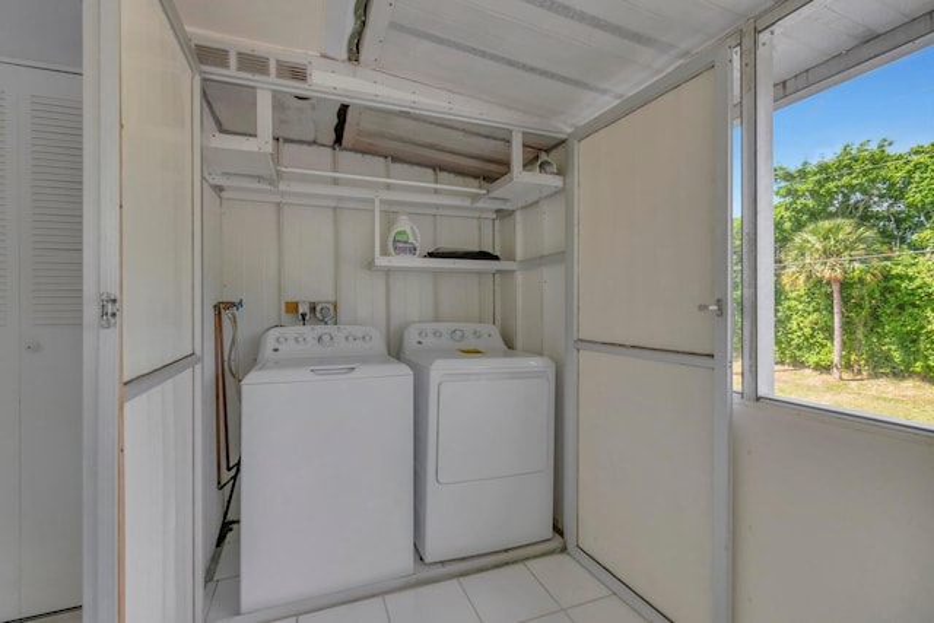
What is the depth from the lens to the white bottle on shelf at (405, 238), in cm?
244.7
